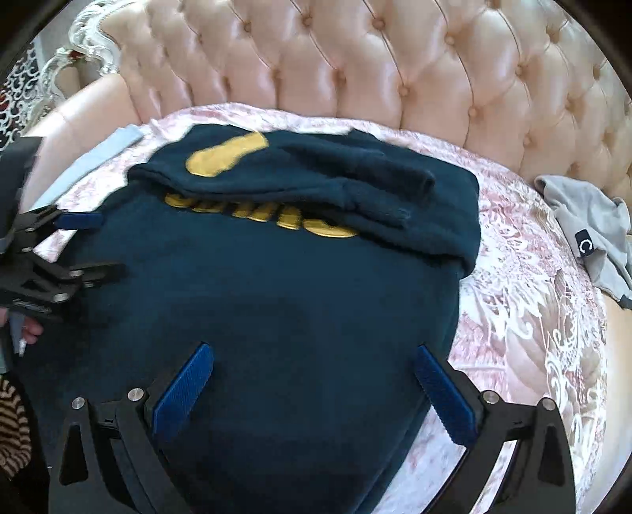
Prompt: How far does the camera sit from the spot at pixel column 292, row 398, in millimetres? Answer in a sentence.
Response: Relative to the camera, the spot at pixel column 292, row 398 sits at a depth of 95 millimetres.

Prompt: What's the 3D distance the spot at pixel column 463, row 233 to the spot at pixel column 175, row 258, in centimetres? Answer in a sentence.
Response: Going straight from the spot at pixel column 463, row 233 to the spot at pixel column 175, row 258 covers 19.8 centimetres.

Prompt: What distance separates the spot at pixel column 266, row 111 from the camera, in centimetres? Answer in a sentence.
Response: Seen from the camera, the spot at pixel column 266, row 111 lies at a depth of 38.2 centimetres.

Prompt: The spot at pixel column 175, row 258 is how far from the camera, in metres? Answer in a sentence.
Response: The camera is separated from the spot at pixel column 175, row 258 by 0.149 metres.

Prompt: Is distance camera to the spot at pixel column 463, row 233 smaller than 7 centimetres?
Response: no

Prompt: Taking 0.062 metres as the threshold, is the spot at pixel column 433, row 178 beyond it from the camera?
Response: yes

